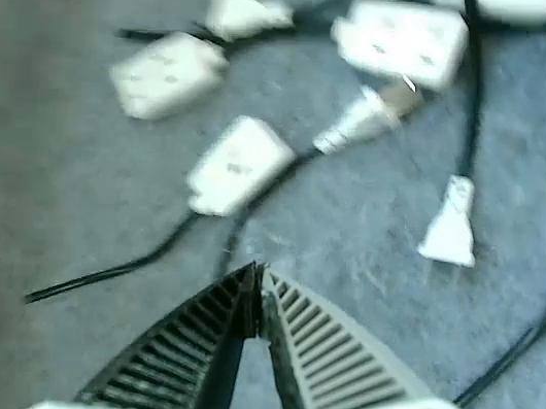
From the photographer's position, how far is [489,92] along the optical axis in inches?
8.63

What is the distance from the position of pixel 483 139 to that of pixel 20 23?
291 millimetres

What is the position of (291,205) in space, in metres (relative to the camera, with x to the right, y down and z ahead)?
(0.010, 0.001, 0.251)

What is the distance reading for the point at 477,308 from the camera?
0.226 meters

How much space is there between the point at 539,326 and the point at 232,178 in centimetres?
16.6

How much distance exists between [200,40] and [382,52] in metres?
0.101

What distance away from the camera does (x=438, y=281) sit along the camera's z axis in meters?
0.230

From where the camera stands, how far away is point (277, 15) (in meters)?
0.244

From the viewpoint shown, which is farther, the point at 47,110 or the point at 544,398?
the point at 47,110

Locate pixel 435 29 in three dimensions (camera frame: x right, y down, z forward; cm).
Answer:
(7.4, -8.0, 21.3)

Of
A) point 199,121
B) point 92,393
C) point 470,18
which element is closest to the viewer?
point 92,393

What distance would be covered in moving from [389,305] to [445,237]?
46 mm

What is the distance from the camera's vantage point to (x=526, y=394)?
0.223 metres

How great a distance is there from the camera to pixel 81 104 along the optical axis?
293 mm

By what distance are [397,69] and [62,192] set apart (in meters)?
0.218

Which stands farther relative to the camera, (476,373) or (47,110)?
(47,110)

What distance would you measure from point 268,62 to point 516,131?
0.128 metres

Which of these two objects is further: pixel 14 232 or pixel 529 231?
pixel 14 232

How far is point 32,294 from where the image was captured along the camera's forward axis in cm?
31.8

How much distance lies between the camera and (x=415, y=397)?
79mm

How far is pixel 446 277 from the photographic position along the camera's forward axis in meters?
0.229

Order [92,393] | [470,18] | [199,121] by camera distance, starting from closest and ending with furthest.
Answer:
1. [92,393]
2. [470,18]
3. [199,121]

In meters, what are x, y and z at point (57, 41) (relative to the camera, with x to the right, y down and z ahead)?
(-0.135, -0.102, 0.297)
